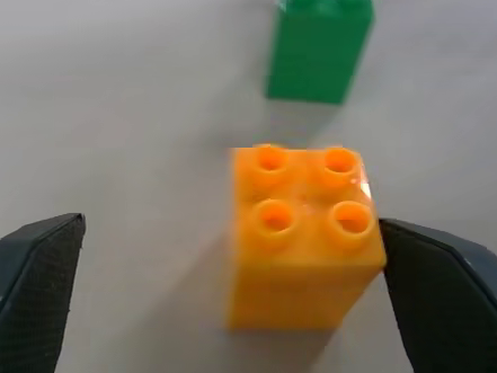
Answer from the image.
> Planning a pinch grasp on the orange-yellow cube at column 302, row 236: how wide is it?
31 mm or so.
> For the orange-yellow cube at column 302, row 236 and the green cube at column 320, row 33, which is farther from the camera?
Looks like the green cube.
